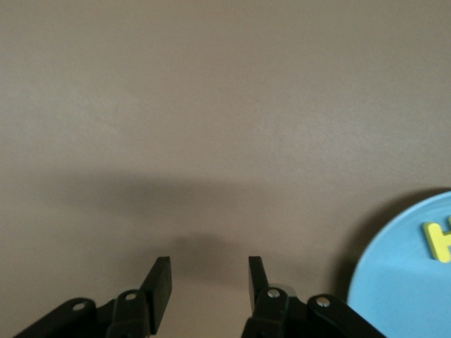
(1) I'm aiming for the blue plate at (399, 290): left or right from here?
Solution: From what I can see, right.
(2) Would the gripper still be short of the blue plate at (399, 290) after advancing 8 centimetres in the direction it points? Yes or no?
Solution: No.
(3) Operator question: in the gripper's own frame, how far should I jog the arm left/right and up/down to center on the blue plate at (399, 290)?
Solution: Go 15.2 centimetres right and 4.5 centimetres down.
